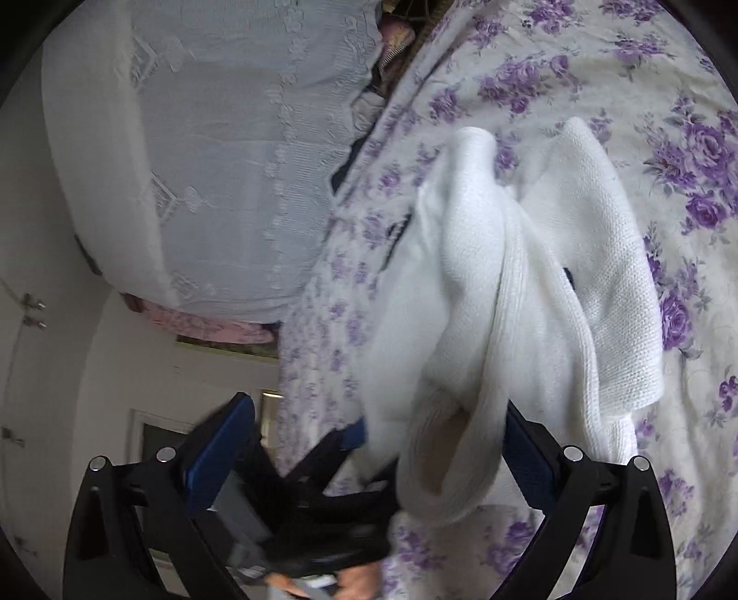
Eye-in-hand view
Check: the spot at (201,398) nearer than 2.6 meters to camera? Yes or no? yes
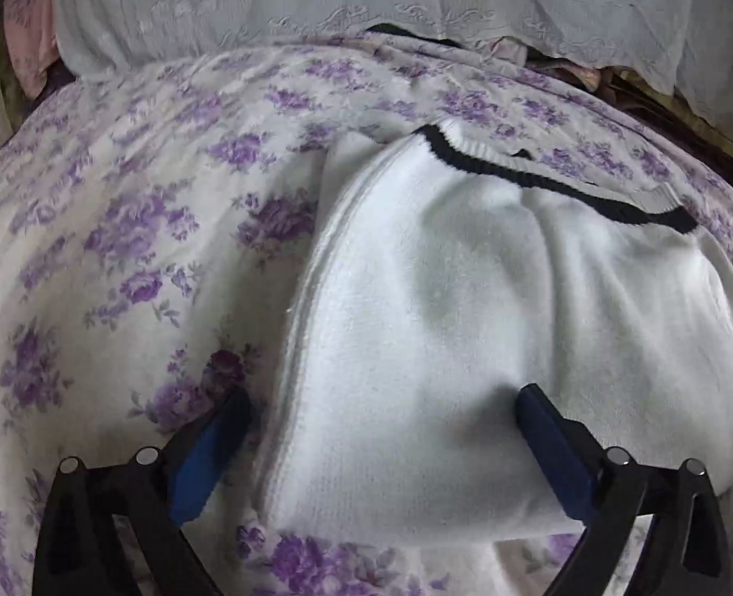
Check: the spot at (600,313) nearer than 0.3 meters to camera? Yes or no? yes
